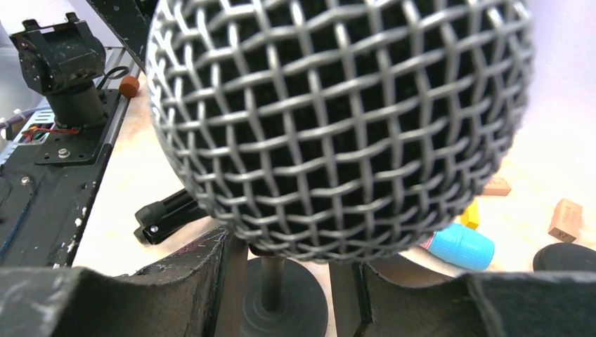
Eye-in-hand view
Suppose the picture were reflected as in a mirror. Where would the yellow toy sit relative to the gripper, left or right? left
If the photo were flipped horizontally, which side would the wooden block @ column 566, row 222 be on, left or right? left
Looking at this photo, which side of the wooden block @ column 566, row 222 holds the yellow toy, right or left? left
